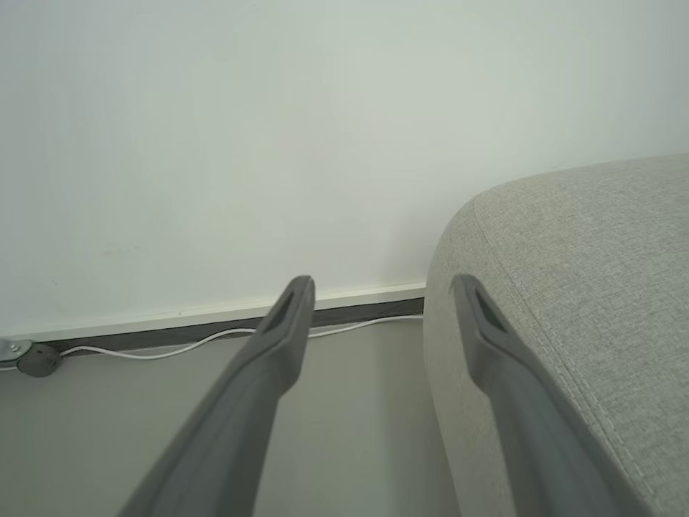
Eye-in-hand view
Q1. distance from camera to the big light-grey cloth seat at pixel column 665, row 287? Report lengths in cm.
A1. Approx. 16.3 cm

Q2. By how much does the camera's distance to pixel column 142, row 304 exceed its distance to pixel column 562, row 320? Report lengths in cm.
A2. Approx. 40.4 cm

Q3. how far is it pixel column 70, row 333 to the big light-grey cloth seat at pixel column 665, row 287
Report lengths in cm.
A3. Approx. 75.6 cm

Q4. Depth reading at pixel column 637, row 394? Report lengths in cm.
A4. Approx. 13.9 cm

